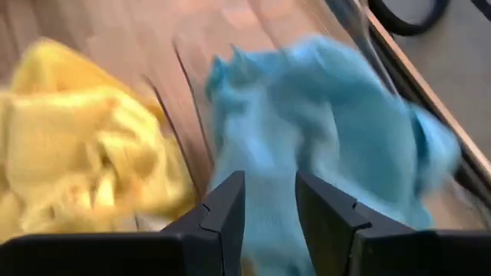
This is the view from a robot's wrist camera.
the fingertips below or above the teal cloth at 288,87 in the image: below
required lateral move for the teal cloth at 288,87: right
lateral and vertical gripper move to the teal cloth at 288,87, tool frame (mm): 21 to the right, 24 up
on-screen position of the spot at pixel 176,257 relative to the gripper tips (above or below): below
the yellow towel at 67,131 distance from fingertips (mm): 170
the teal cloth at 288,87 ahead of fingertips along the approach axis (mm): 111
